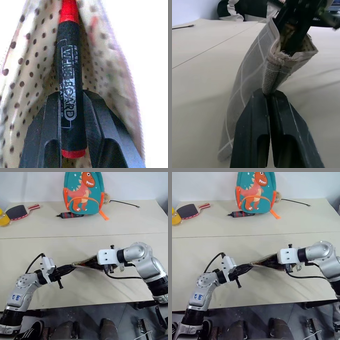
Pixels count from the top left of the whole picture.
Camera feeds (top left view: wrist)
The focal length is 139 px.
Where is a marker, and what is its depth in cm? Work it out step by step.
Pixel: (68, 80)
Endpoints: (58, 79), (81, 78)
Span in the image = √((81 − 58)² + (79 − 78)²) = 23 px
Real span ≈ 1.5 cm
Depth = focal length × real span / span in the image = 139 × 1.5 / 23 = 9.1 cm
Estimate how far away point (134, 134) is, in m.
0.066
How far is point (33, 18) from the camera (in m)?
0.081
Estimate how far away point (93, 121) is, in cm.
6.6
